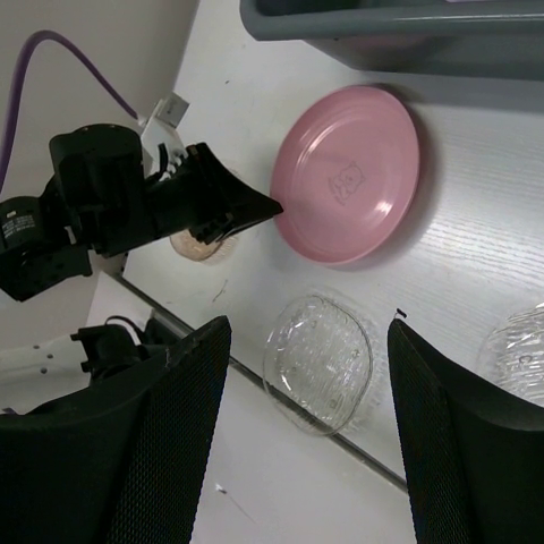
[request] does the gripper need to shift right to line up with the pink plate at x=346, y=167
Format: JSON
[reply] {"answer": true}
[request] Robot, how far forward along the gripper's pointing direction is the pink plate from your fingertips, in inches? Format: JSON
[reply] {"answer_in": 13.1}
